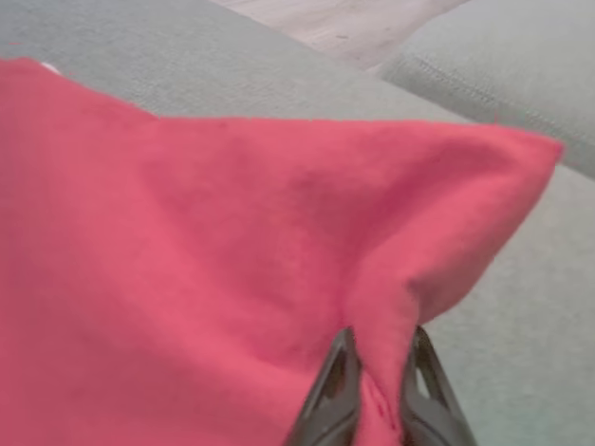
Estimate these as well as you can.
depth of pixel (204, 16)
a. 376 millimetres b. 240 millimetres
a. 376 millimetres

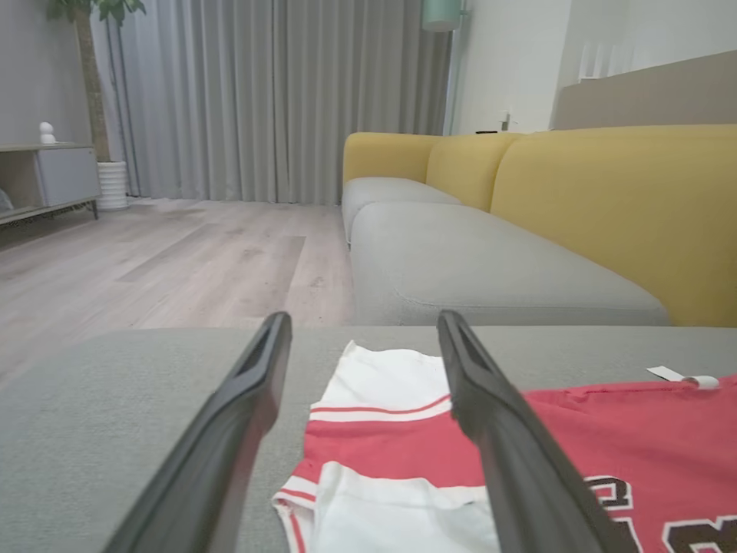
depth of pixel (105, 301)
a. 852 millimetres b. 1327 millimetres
b. 1327 millimetres

